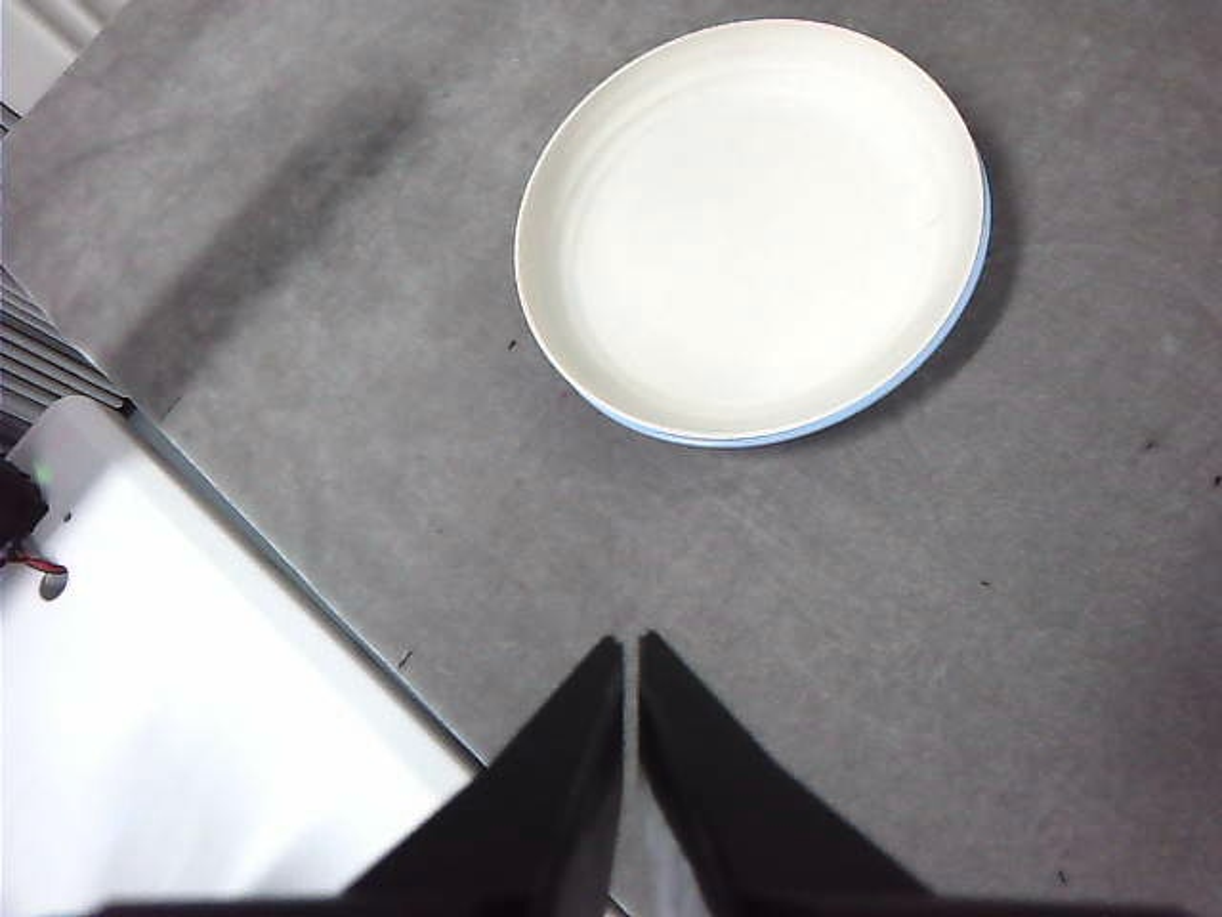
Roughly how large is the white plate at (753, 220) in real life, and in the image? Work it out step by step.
Actual span: about 20.0 cm
Opposite edges: (538, 339), (964, 126)
Span in pixels = sqrt((964 - 538)^2 + (339 - 126)^2) = 476 px
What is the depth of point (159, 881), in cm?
37.9
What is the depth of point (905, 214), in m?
0.372
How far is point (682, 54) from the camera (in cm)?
41.9
